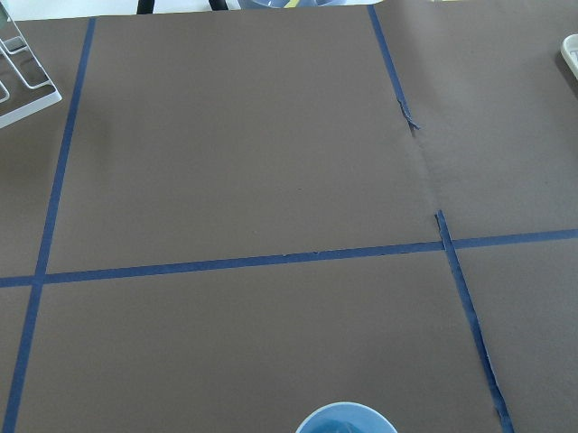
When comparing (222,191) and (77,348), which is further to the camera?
(222,191)

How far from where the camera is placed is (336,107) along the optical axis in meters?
0.515

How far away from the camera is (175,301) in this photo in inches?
15.35

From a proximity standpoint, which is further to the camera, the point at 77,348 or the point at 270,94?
the point at 270,94

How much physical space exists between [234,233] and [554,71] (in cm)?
47.8

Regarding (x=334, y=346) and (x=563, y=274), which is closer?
(x=334, y=346)

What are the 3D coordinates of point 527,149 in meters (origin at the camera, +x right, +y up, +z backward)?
(0.278, 0.081, -0.489)

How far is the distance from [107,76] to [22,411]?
39.0 centimetres

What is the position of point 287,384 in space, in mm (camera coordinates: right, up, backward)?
(-2, -141, -356)

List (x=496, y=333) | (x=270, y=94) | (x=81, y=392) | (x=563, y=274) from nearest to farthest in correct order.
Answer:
(x=81, y=392) → (x=496, y=333) → (x=563, y=274) → (x=270, y=94)

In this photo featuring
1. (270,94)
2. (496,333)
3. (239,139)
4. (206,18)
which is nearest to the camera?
(496,333)

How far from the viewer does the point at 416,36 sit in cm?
58.5

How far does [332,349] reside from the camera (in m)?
0.371

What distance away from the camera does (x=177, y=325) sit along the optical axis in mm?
380

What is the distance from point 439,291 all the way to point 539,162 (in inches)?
8.34

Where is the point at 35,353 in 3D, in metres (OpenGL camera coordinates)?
(-0.221, -0.117, -0.365)

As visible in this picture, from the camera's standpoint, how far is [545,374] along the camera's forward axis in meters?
0.364

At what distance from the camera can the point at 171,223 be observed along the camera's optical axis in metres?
0.430

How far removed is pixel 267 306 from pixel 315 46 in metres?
0.367

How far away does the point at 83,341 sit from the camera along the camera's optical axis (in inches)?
14.59

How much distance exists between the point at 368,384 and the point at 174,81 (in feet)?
1.370

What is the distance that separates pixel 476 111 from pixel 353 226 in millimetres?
232

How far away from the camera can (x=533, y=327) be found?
0.385 m
